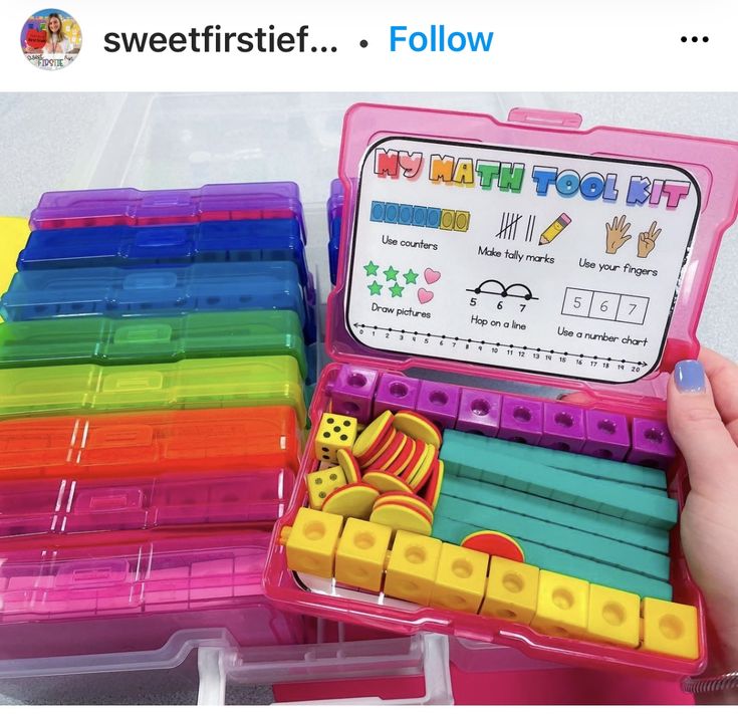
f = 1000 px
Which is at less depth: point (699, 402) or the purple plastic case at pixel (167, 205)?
Point (699, 402).
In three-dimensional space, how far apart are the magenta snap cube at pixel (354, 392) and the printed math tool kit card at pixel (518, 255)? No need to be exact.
About 0.10 m.
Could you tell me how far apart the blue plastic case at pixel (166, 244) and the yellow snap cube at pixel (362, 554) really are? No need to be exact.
About 0.20 m.
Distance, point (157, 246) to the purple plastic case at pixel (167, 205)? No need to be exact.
About 0.03 m.
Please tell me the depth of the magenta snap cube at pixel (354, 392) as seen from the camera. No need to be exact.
About 0.47 m.
